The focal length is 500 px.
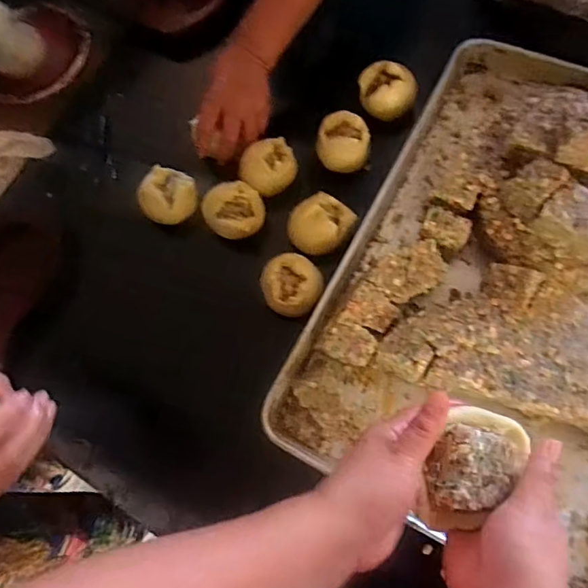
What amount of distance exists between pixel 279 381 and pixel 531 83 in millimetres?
548

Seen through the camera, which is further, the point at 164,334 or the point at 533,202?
the point at 164,334

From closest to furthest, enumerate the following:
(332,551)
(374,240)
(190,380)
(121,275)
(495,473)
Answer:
1. (332,551)
2. (495,473)
3. (374,240)
4. (121,275)
5. (190,380)

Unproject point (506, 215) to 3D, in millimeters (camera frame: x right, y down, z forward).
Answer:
(257, -95, 598)

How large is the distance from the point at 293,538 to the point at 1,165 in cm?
70.4

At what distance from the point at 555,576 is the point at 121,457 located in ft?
2.191

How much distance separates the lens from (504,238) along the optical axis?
23.16 inches

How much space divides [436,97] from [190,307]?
517mm

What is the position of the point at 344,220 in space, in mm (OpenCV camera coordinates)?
(64, -94, 636)

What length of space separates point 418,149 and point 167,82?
0.424 meters

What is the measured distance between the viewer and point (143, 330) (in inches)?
32.82

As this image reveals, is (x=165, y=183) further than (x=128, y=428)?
No

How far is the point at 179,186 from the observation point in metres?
0.670

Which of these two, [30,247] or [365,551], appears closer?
[365,551]

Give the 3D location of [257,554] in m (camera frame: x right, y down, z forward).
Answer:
(-0.022, 0.159, 0.307)

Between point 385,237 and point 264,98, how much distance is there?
0.250m

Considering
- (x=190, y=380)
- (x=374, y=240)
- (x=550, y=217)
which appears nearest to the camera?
(x=550, y=217)

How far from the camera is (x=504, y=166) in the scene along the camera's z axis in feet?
2.001

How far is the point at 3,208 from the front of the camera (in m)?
0.743

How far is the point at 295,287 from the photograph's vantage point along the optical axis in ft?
1.973

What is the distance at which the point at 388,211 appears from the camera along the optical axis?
26.24 inches

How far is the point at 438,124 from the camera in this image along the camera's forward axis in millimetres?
701

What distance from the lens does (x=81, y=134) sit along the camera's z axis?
73.7 centimetres
